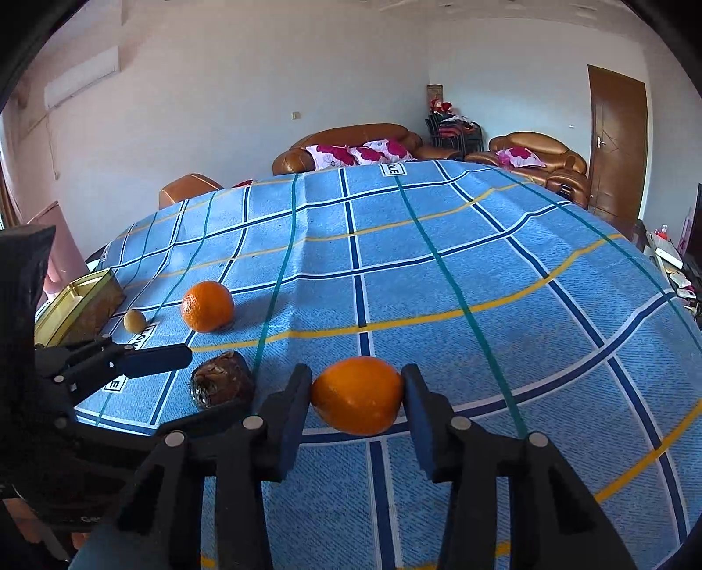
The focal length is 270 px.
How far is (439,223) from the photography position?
0.952 feet

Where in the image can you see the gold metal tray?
(75, 298)

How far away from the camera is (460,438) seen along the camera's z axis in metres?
0.068

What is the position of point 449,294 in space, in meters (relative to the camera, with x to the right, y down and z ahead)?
(0.075, -0.006, 0.205)

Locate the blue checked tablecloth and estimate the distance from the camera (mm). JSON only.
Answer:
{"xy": [439, 281], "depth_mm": 221}

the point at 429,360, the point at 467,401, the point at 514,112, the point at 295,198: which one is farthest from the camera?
the point at 514,112

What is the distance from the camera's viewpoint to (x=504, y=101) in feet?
8.330

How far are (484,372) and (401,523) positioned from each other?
0.099 m

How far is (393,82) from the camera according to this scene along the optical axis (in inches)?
110.83

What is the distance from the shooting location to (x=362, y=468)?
11.5 cm

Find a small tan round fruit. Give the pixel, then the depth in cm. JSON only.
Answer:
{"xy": [134, 320], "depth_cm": 21.7}

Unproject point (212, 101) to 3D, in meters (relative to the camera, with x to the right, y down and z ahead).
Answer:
(-1.334, -1.879, 1.739)

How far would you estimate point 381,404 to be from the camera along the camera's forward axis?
9.9cm

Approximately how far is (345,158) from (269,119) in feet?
3.158

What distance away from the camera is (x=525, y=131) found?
8.099ft

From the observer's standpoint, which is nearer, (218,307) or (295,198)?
(218,307)

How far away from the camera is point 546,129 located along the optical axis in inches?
91.67

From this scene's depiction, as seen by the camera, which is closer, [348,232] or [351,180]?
[348,232]

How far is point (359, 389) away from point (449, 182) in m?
0.351

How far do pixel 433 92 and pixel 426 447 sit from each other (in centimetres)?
483.0

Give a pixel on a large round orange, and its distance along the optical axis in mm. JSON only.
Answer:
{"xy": [207, 306], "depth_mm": 189}

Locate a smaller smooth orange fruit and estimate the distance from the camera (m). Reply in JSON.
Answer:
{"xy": [358, 395], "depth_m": 0.099}
